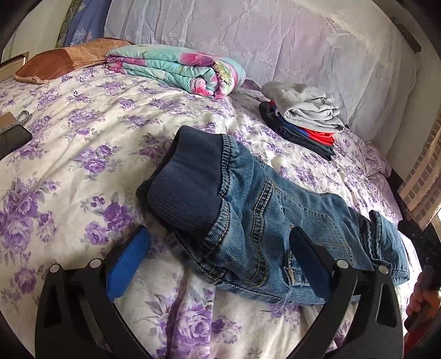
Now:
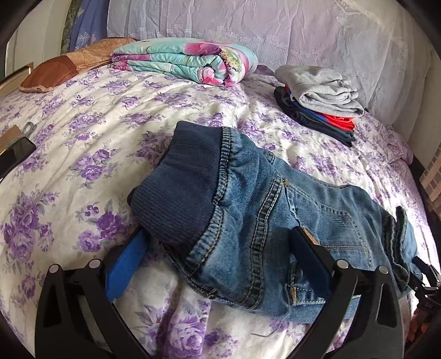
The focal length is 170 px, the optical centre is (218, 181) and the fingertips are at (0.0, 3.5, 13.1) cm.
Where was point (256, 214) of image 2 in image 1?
[252, 210]
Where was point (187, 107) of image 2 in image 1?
[182, 115]
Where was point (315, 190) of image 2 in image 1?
[298, 195]
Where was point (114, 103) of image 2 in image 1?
[111, 103]
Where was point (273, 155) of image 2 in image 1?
[262, 162]
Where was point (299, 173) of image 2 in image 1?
[284, 180]
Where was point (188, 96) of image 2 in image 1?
[182, 104]
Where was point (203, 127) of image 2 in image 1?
[204, 132]
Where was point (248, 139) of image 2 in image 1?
[244, 146]
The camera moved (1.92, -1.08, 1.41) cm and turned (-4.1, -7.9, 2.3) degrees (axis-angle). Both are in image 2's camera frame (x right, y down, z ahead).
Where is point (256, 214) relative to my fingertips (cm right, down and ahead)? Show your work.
Same point in image 1: (252, 210)
Lens distortion: small
Corrected for the turn = (252, 210) rotated by (4.1, 7.9, -2.3) degrees = (278, 197)
Disparity in x = 278 - 256 = 22 px
Pixels from centre = 278 - 218 = 60 px
Depth = (focal length · move right - pixels from centre · move ahead) / disparity = (170 · 1.92 - 60 · 1.41) / 22 = (326.4 - 84.6) / 22 = 241.8 / 22 = 11.0 cm
Right of the camera = (x - centre x) · depth / focal length = (256 - 218) · 11.0 / 170 = 2.5 cm
Down from the camera = (y - centre y) · depth / focal length = (214 - 181) · 11.0 / 170 = 2.1 cm
Offset = (right, down, depth) - fingertips = (2.5, 2.1, 11.0) - (0.0, 3.5, 13.1) = (2.5, -1.4, -2.1) cm
If I closed now, would that point be between the fingertips? maybe
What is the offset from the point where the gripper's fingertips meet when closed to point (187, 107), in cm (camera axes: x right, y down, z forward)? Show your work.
Same point in image 1: (182, 115)
Lens distortion: small
Corrected for the turn = (182, 115) rotated by (4.1, 7.9, -2.3) degrees = (202, 103)
Disparity in x = 202 - 187 = 15 px
Pixels from centre = 202 - 218 = -16 px
Depth = (focal length · move right - pixels from centre · move ahead) / disparity = (170 · 1.92 - (-16) · 1.41) / 15 = (326.4 - (-22.56)) / 15 = 348.96 / 15 = 23.3 cm
Right of the camera ≈ -4.7 cm
Down from the camera ≈ -10.9 cm
Offset = (right, down, depth) - fingertips = (-4.7, -10.9, 23.3) - (0.0, 3.5, 13.1) = (-4.7, -14.4, 10.2) cm
If I closed now, would that point be between the fingertips? no
